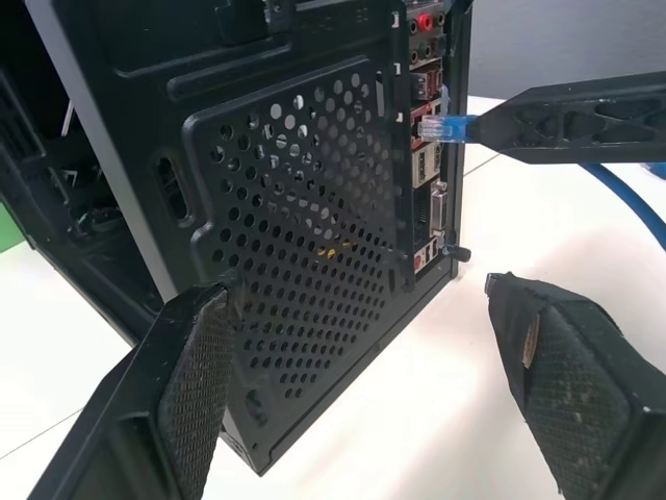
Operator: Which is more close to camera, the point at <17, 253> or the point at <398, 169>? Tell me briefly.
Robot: The point at <398, 169>, by the look of it.
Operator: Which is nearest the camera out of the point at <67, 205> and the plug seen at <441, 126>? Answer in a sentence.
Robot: The plug seen at <441, 126> is the nearer one.
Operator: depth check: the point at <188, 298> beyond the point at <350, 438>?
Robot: no
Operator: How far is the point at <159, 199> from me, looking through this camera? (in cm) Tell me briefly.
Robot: Around 11.5 centimetres.
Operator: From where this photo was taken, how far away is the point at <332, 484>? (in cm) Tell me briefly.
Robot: 18.4 centimetres from the camera.
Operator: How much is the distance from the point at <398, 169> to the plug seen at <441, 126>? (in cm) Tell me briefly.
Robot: Straight line: 2.8 centimetres.
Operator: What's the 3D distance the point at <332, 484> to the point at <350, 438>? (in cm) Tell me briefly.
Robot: 2.4 centimetres
